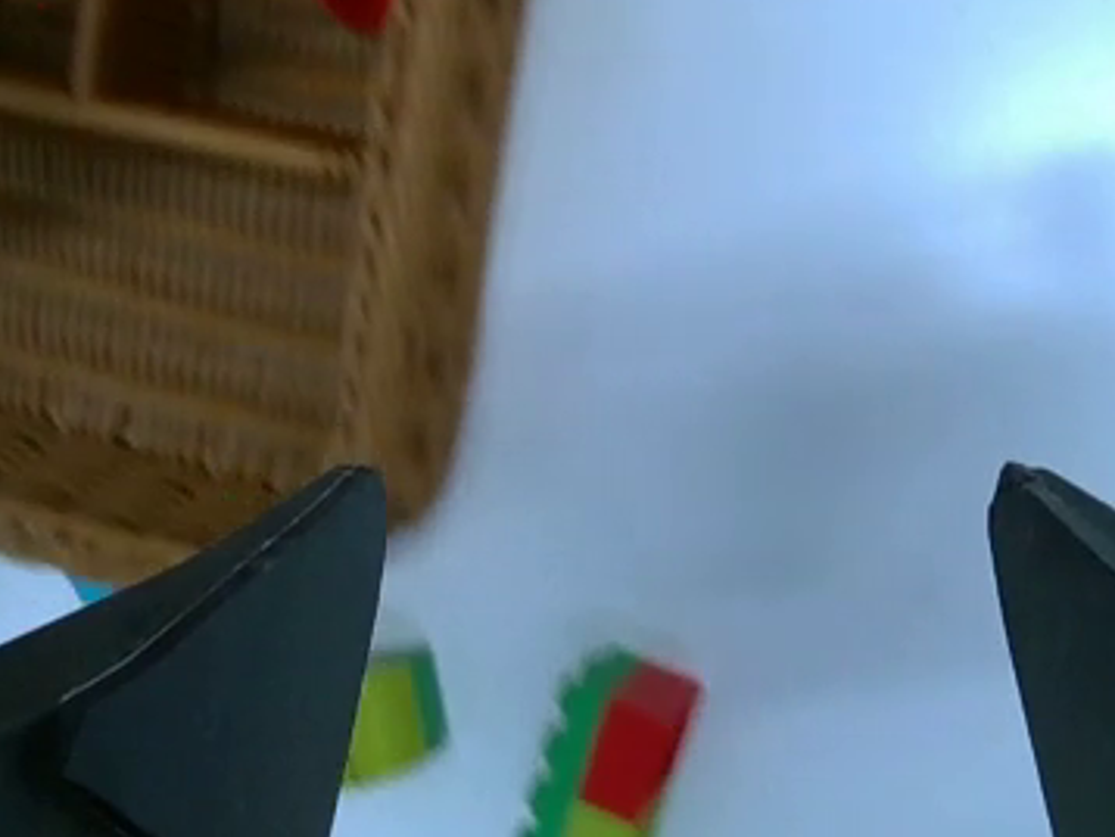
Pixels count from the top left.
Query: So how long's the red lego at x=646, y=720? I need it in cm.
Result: about 4 centimeters
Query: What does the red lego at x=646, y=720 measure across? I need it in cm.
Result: about 2 centimeters
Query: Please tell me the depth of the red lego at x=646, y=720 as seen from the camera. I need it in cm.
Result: about 33 centimeters
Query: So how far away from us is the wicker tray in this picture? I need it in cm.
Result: about 40 centimeters
